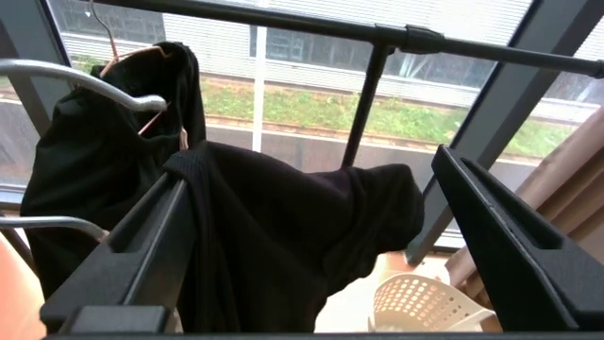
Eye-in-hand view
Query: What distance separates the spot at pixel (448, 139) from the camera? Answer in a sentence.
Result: Measured from the camera, the spot at pixel (448, 139) is 132 cm away.
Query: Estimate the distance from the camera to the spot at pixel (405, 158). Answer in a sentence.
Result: The distance from the camera to the spot at pixel (405, 158) is 142 cm.
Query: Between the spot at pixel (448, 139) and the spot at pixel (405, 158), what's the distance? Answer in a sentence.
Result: The segment joining the spot at pixel (448, 139) and the spot at pixel (405, 158) has a length of 20 cm.
